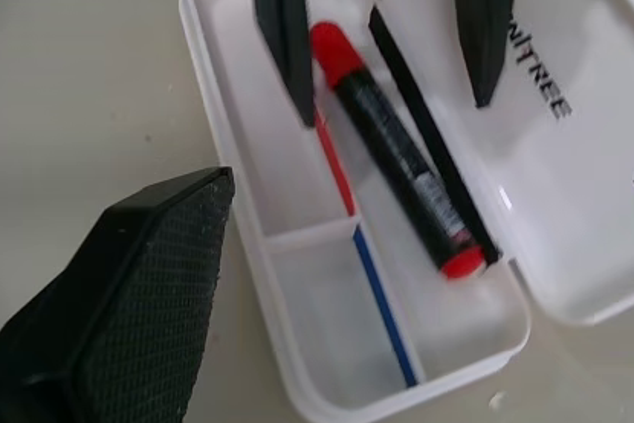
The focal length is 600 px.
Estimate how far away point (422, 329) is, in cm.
21.2
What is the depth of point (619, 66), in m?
0.202
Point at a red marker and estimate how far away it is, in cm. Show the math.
Location: (451, 245)
Edges: (375, 161), (410, 139)
Size in pixels = sqrt((410 - 375)^2 + (161 - 139)^2) = 41 px
Real size: about 1.6 cm
Depth = focal length * real size / size in pixels = 600 * 1.6 / 41 = 23.4 cm
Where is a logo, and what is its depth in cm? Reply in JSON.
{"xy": [518, 38], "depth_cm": 23.2}
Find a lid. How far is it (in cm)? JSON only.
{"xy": [598, 93], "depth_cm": 20.7}
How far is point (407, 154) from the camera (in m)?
0.238
